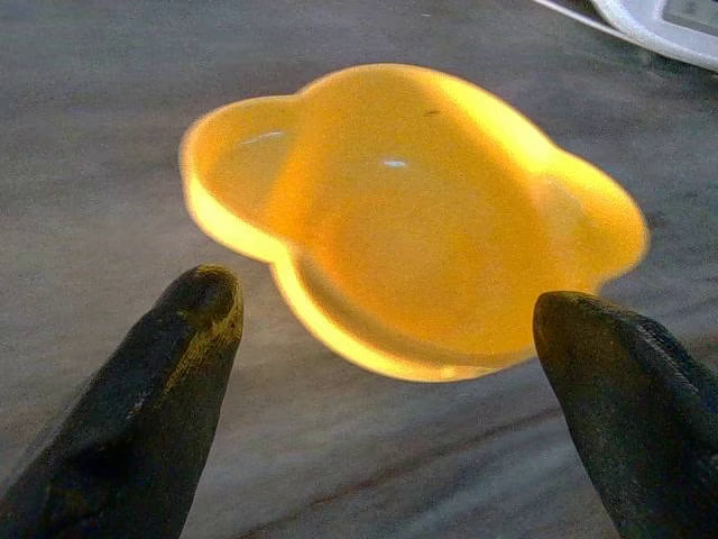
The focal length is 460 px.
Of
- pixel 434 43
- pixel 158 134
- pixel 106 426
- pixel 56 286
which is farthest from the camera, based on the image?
pixel 434 43

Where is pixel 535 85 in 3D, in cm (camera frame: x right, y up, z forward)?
(10.1, 10.6, 26.7)

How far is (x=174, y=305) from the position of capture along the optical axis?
0.255 ft

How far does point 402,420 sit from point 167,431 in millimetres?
99

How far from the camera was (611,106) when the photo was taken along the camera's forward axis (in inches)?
10.97

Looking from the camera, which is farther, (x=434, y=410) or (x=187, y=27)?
(x=187, y=27)

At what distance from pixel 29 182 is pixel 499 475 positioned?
190mm

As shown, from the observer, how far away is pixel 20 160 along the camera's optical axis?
0.527ft

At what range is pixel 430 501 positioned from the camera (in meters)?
0.141

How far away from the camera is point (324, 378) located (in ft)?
0.492

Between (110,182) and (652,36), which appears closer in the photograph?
(110,182)

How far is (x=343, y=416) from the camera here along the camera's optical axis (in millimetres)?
146

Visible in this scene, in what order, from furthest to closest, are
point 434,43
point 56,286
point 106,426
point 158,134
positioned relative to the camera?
point 434,43, point 158,134, point 56,286, point 106,426

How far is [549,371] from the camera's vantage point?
96mm

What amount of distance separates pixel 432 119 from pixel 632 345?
0.129m

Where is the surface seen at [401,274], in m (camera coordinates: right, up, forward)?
(0.014, -0.003, 0.169)

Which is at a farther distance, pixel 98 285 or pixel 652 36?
pixel 652 36

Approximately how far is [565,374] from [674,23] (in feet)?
1.025

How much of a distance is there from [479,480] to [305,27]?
0.734 ft

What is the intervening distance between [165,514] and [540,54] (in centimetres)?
31.0

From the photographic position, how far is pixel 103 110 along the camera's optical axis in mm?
180

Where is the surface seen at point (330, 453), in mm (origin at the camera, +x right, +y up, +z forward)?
(-10, -58, 140)

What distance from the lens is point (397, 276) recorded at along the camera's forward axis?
6.64 inches
